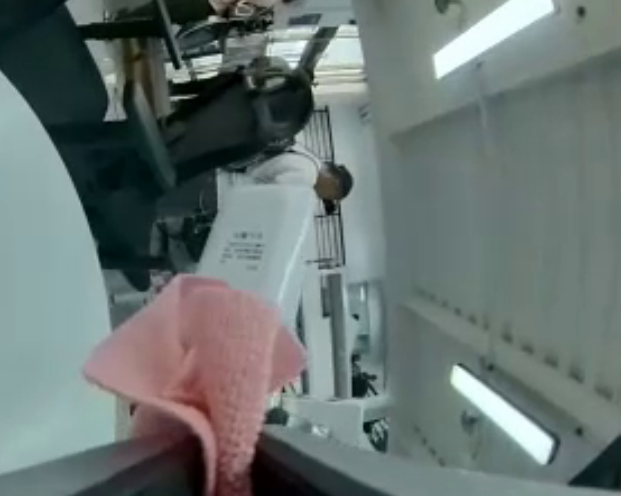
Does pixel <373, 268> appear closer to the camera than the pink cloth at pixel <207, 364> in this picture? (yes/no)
No.
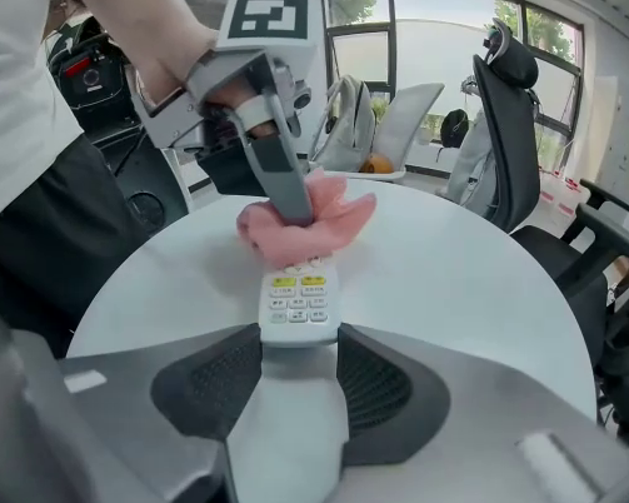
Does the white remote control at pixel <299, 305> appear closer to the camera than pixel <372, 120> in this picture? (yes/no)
Yes.
